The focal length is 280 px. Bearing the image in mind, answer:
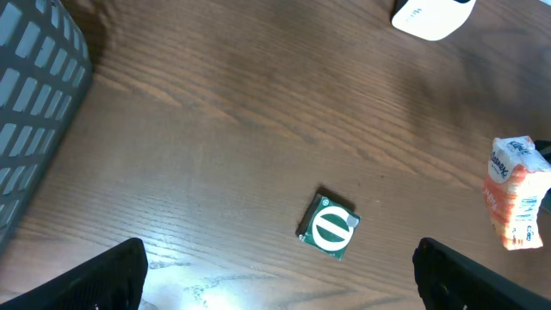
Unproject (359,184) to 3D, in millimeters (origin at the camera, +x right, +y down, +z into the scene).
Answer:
(114, 40, 391)

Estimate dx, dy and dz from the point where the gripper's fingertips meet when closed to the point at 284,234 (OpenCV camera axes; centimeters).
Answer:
(0.9, 6.9, 27.0)

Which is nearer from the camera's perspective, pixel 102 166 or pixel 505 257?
pixel 102 166

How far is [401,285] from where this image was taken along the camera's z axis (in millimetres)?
402

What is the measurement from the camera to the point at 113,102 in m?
0.324

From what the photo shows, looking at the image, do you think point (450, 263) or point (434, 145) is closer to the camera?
point (450, 263)

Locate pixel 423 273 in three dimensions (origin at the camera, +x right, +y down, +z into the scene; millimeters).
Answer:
(46, 37, 88)

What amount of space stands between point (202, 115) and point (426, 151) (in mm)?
326

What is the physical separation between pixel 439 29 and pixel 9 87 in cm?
48.5

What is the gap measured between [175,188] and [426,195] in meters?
0.355

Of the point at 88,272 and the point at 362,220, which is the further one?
the point at 362,220

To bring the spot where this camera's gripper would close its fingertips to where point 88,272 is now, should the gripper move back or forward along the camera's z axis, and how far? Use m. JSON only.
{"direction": "back", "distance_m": 0.023}

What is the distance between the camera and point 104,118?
322 millimetres

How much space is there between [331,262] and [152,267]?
8.96 inches

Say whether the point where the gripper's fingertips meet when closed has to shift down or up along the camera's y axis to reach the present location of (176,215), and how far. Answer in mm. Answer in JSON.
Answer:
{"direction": "down", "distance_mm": 39}

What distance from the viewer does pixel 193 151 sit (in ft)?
1.125

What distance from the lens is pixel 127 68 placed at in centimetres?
32.9

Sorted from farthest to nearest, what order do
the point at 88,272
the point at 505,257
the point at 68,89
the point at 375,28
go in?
1. the point at 505,257
2. the point at 375,28
3. the point at 68,89
4. the point at 88,272

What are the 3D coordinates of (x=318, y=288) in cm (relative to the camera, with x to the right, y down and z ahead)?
(5.5, 17.9, 37.4)

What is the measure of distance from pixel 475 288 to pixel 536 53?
0.602 meters

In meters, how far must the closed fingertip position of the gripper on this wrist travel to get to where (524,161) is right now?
0.203

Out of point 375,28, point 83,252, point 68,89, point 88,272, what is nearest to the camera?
point 88,272

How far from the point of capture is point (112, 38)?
1.069 feet

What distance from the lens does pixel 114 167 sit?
32.3 cm

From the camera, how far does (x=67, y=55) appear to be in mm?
255

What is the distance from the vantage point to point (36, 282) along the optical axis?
303 millimetres

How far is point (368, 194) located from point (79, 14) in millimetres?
425
